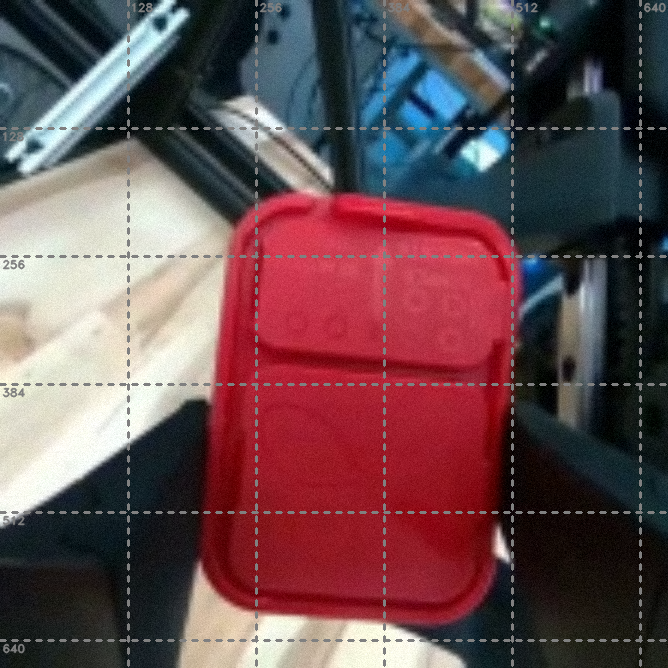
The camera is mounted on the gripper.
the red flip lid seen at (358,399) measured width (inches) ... 1.8
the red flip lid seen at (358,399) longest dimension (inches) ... 2.6
